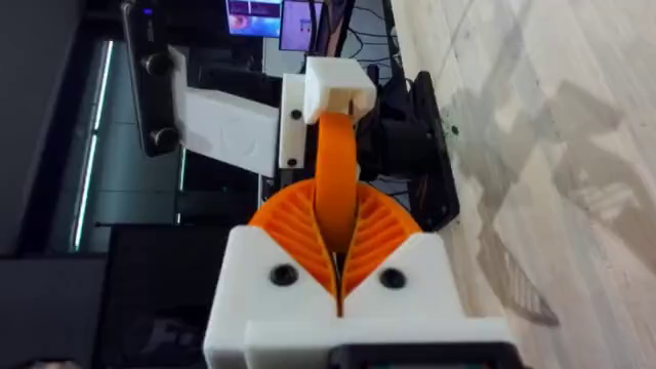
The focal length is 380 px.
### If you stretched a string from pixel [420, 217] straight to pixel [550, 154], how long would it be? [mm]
208 mm

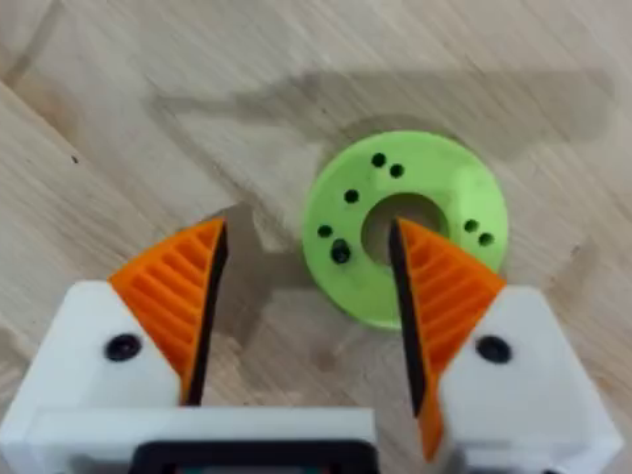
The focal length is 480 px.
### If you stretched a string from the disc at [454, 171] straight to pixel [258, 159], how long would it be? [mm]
89 mm

